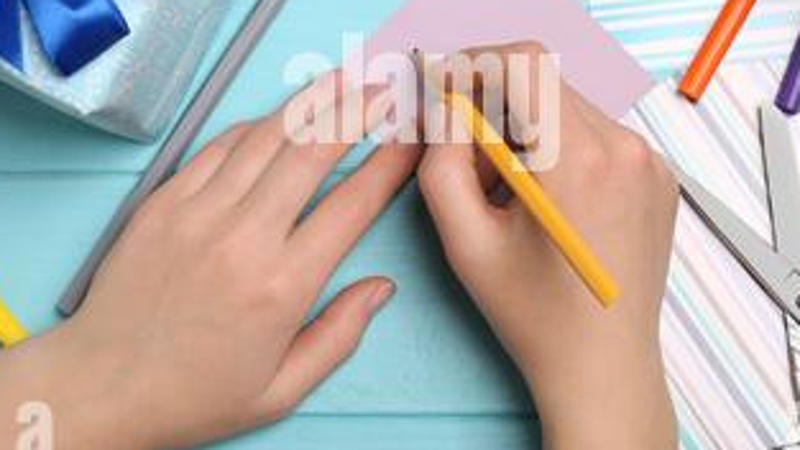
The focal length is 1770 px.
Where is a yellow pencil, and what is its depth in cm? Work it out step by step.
Position in the image: (530, 193)
Edges: (415, 52), (614, 300)
Size in pixels = √((614 − 415)² + (300 − 52)²) = 318 px
True size ≈ 11.3 cm
Depth = focal length × true size ÷ size in pixels = 1770 × 11.3 ÷ 318 = 62.9 cm
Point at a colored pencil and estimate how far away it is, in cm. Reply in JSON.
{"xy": [192, 118], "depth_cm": 70.7}
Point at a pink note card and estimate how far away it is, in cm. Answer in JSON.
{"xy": [509, 16], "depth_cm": 71.6}
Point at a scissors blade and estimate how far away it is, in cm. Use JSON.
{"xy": [770, 269], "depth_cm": 68.7}
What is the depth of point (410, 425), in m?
0.688
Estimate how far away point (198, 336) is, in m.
0.660
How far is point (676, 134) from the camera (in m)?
0.706
